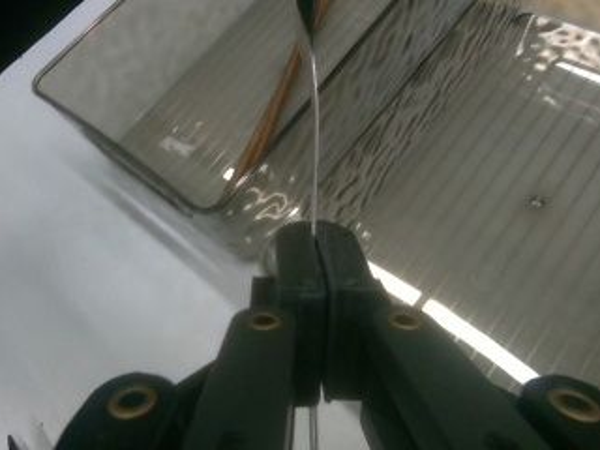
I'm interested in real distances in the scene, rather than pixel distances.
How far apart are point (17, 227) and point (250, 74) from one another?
203 mm

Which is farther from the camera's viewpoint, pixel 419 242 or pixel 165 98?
pixel 165 98

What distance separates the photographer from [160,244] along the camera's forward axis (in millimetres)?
258

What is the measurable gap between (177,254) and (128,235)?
0.039 m

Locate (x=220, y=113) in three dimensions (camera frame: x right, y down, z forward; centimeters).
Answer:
(-5.8, -8.1, 29.2)

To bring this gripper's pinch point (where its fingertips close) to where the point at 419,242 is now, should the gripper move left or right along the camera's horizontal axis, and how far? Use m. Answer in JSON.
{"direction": "right", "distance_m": 0.065}

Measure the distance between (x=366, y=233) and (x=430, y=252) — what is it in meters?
0.036

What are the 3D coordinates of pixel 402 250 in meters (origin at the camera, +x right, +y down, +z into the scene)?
(0.057, 0.014, 0.234)

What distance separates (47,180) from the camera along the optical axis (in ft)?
0.957

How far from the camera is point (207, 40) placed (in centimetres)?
31.5

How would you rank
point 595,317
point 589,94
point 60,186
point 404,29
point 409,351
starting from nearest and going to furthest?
point 409,351 < point 595,317 < point 404,29 < point 589,94 < point 60,186

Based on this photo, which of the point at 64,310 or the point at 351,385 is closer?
the point at 351,385

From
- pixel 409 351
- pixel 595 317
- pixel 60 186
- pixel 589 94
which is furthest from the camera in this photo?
pixel 60 186

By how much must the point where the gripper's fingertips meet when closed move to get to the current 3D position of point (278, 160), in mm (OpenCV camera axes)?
(-12, -39, 80)

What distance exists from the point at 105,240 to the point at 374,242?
175 millimetres

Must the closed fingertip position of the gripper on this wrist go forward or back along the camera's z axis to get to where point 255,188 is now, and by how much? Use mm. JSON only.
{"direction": "forward", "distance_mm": 76}

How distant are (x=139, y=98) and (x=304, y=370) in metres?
0.272

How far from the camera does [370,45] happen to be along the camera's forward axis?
208mm

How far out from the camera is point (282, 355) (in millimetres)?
63

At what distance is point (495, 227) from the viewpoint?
23.2cm

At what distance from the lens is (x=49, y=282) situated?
10.16 inches

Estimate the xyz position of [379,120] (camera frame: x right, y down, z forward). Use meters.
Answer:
(0.036, -0.047, 0.187)

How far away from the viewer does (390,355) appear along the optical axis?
0.064 m

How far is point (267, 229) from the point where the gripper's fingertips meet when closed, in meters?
0.118

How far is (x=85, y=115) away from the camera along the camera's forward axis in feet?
0.858
